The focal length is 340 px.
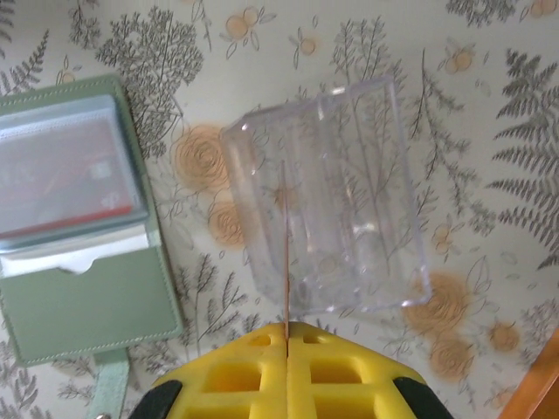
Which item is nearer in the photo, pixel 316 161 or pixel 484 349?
pixel 316 161

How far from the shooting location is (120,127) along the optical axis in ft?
0.625

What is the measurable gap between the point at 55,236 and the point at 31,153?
0.049 metres

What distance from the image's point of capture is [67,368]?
21.9 cm

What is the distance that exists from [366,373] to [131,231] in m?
0.176

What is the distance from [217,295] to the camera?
216 millimetres

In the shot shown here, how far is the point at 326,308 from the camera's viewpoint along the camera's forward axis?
221mm

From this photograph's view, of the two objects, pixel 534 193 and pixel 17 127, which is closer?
pixel 17 127

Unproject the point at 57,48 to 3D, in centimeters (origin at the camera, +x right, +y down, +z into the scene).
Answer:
(-12.9, -9.2, 19.3)

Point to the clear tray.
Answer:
(349, 201)

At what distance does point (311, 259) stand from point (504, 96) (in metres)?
0.156

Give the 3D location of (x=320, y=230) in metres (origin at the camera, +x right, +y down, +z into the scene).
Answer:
(0.024, 0.014, 0.214)

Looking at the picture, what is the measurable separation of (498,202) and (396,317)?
0.099 metres

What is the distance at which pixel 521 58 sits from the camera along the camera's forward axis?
20.5cm

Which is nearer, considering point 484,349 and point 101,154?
point 101,154

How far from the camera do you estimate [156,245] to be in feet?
0.672

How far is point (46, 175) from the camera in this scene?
189 millimetres

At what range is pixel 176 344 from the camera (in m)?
0.220
